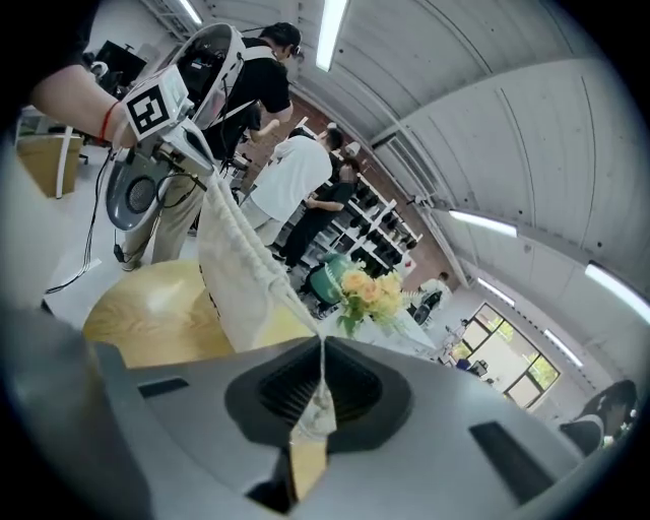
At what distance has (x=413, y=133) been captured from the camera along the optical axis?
72.42 inches

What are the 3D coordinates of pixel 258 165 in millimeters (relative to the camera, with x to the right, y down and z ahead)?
(-1311, -1858, 2558)

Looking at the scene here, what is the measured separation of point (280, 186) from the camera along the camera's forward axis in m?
1.16

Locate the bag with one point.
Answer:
[240,273]

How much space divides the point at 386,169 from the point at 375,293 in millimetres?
3483

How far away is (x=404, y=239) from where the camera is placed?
9.931ft

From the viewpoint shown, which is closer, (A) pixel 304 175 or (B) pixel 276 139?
(A) pixel 304 175

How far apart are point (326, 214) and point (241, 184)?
1973mm

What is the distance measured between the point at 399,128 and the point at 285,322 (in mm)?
2781

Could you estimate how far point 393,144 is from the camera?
2107 millimetres

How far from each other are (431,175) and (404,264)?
1.97m

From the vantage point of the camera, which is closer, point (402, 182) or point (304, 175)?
point (304, 175)

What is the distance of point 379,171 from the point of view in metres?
2.94

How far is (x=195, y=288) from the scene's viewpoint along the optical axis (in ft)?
1.08

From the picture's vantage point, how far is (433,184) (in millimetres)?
2403

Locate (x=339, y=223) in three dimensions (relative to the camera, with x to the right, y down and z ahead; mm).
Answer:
(235, -658, 2673)

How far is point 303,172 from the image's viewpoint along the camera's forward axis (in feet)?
3.79

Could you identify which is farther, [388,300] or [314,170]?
[314,170]
